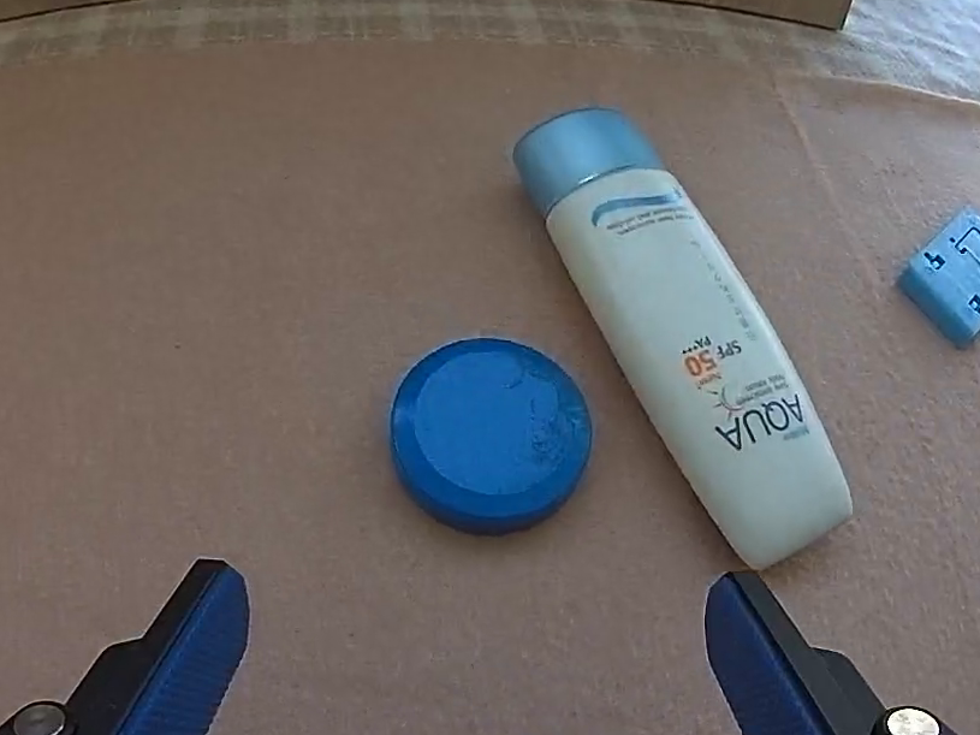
1. To end up at the white sunscreen bottle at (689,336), should the round blue plastic lid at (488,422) be nudged left or right?
Right.
2. Is the measured width of the round blue plastic lid below 12 centimetres? Answer yes or no.
Yes.
